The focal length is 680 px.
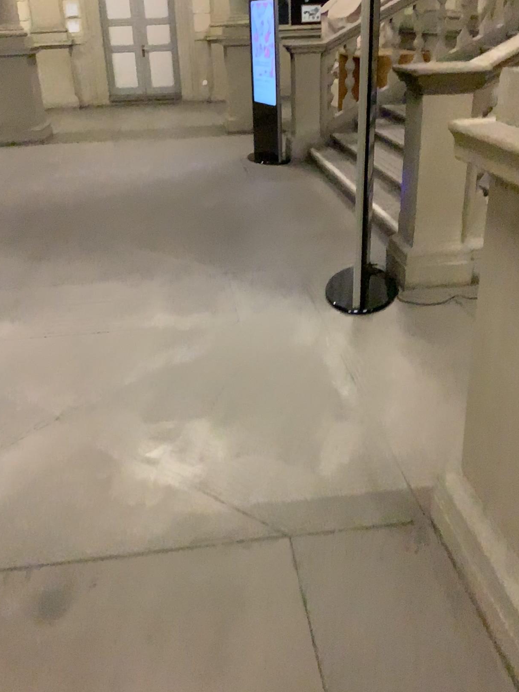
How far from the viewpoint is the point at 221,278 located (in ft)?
14.7

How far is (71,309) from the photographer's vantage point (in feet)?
13.4

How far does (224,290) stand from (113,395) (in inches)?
52.8

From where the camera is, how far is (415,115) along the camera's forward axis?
3860mm

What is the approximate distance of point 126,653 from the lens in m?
1.89

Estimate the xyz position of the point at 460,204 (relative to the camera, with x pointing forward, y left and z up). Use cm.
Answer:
(413, -124, 87)

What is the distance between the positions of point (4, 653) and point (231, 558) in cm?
70

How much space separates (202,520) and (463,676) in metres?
0.96

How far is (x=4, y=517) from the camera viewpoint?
95.4 inches

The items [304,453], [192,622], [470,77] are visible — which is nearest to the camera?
[192,622]

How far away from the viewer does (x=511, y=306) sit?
1684mm

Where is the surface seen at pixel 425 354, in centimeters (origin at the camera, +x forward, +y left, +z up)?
(341, -83, -4)

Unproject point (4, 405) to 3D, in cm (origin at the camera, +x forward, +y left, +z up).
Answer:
(312, 117, -27)

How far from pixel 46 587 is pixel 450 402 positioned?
179 centimetres

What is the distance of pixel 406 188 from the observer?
4027 millimetres

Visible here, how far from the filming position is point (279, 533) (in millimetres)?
2291

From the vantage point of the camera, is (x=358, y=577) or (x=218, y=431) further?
(x=218, y=431)

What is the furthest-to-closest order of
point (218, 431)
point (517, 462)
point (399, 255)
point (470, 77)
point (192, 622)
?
1. point (399, 255)
2. point (470, 77)
3. point (218, 431)
4. point (192, 622)
5. point (517, 462)

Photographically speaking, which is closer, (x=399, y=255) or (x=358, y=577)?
(x=358, y=577)

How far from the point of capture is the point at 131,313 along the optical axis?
401cm

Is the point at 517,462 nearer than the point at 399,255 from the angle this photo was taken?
Yes

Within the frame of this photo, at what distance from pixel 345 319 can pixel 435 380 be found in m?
0.79

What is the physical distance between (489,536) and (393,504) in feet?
1.61
